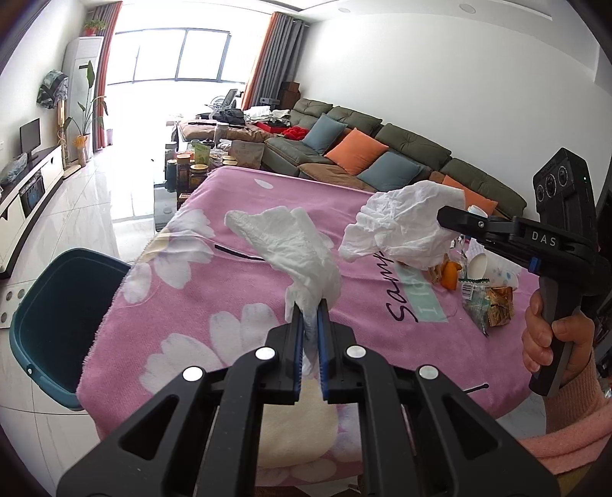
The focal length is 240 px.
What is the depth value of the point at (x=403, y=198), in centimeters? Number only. 19.3
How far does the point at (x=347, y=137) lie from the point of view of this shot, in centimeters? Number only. 192.3
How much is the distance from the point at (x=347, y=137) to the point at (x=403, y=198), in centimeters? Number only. 198.2
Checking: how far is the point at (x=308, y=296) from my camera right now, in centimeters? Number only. 10.6
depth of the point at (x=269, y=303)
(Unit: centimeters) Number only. 18.7
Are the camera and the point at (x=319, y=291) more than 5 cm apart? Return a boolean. True
